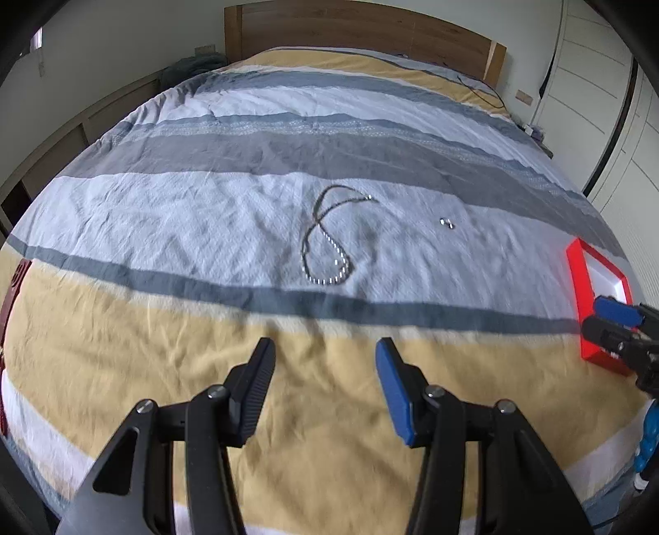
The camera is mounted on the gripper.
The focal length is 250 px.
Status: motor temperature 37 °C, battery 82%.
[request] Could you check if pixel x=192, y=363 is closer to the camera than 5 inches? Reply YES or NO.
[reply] NO.
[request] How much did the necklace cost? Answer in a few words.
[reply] Can't tell from the photo.
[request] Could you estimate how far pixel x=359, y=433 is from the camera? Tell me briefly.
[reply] The camera sees pixel x=359, y=433 at a depth of 5.8 inches.
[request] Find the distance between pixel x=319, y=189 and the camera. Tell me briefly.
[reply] Pixel x=319, y=189 is at a depth of 11.6 inches.
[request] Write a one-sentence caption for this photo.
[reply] An open gripper faces a striped bed with a necklace and a red-edged box on it.
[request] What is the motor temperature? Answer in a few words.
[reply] 37 °C
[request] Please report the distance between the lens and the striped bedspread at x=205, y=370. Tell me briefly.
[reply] The estimated depth of the striped bedspread at x=205, y=370 from the camera is 6.5 inches.
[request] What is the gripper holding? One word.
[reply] Nothing
